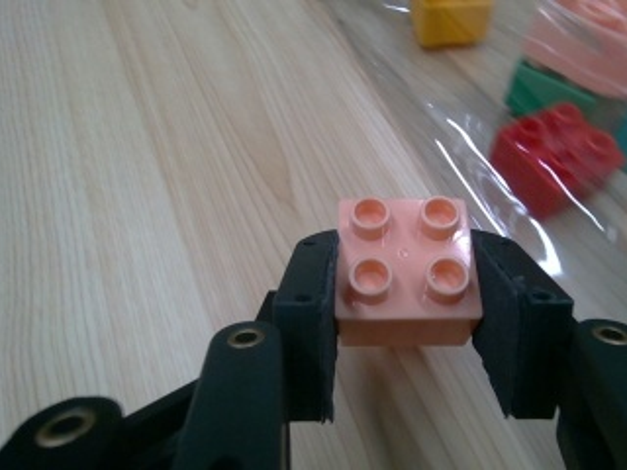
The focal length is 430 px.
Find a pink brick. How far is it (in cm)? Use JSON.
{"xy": [404, 271], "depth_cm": 9.0}
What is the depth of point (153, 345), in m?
0.128
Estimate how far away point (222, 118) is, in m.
0.179
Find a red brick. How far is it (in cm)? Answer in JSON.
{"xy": [553, 151], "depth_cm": 14.2}
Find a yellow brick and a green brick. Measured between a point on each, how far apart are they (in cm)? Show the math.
Yellow brick: at (449, 20), depth: about 18.9 cm
Green brick: at (539, 89), depth: about 16.0 cm
Offset across the image: about 4.9 cm
Depth offset = 18.9 - 16.0 = 2.9 cm
Distance = sqrt(offset across the image^2 + depth offset^2) = sqrt(4.9^2 + 2.9^2) = 5.7 cm
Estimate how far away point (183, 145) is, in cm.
17.0
